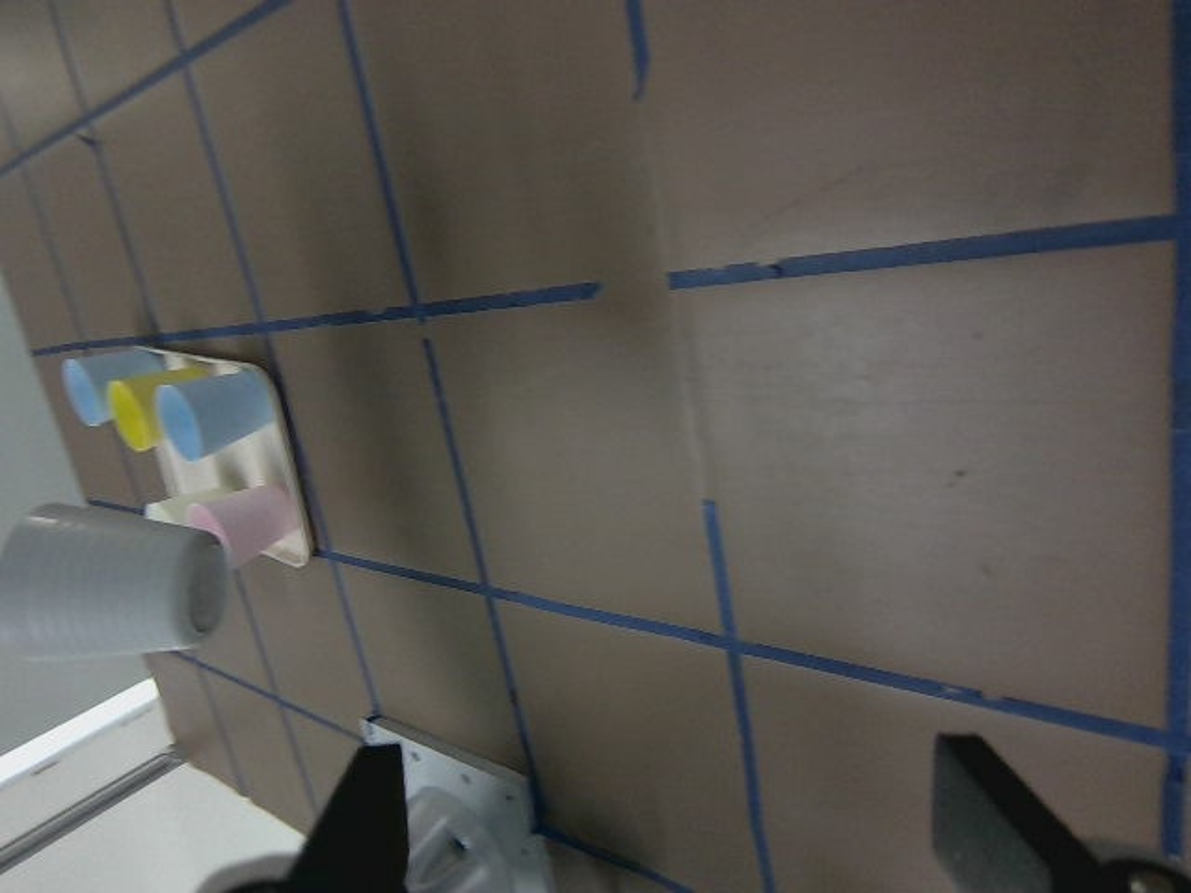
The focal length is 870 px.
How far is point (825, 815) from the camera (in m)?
0.564
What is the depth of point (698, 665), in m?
0.590
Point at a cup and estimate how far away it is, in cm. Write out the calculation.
Location: (205, 413)
Edge pixels: (163, 426), (272, 403)
Apparent size = sqrt((272 - 163)^2 + (426 - 403)^2) = 111 px
Real size ≈ 10.5 cm
Depth = focal length * real size / apparent size = 870 * 10.5 / 111 = 82.3 cm
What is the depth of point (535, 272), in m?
0.561
